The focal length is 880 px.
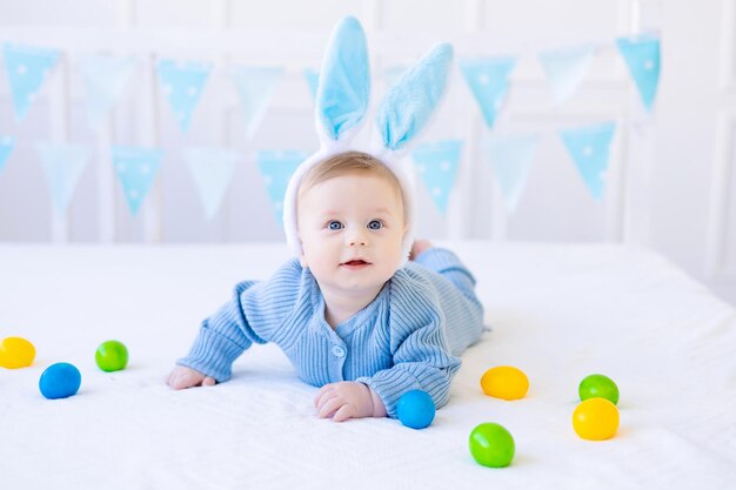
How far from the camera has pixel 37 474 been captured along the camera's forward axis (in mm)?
795

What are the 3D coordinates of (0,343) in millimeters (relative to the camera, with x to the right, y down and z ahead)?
(-490, 132, 1172)

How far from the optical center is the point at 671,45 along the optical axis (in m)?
2.76

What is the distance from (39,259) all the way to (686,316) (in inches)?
51.6

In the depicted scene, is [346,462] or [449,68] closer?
[346,462]

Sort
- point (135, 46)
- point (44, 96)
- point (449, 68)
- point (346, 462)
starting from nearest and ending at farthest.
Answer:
point (346, 462) < point (449, 68) < point (135, 46) < point (44, 96)

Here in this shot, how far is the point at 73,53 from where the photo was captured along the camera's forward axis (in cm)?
214

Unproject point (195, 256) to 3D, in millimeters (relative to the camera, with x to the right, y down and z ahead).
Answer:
(-388, 26, 1979)

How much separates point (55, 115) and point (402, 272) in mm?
1405

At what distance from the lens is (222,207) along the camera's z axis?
2.83 meters

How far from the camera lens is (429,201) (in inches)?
111

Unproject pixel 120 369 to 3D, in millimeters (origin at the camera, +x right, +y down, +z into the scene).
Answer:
(-326, 164, 1156)

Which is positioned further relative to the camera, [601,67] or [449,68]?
[601,67]

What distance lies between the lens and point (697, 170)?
9.30 ft

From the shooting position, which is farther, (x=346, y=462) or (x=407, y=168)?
(x=407, y=168)

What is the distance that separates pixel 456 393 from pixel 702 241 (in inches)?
81.2

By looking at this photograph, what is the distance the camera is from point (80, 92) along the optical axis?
2.75 m

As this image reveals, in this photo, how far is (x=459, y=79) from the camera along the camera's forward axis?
7.81ft

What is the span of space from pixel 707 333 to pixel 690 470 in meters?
0.58

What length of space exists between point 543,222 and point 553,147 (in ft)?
0.81

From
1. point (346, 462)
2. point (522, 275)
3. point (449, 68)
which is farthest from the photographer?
point (522, 275)

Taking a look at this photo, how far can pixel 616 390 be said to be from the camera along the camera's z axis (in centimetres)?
102

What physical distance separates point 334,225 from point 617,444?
15.1 inches
